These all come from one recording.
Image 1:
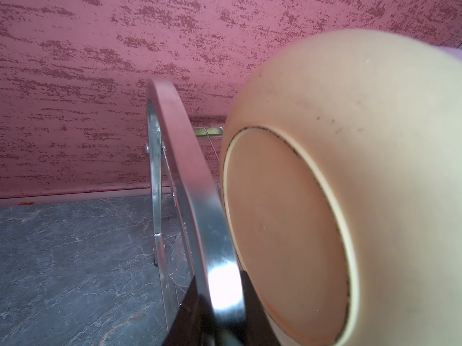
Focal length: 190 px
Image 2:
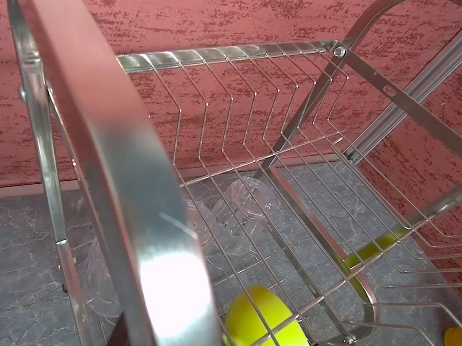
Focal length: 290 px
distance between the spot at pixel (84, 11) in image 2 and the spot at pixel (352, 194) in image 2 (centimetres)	75.9
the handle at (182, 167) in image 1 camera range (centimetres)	7.5
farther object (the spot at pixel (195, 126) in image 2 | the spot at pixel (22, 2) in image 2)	spot at pixel (195, 126) in image 2
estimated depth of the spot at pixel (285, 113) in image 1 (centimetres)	8.9
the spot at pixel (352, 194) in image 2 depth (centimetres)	75.4
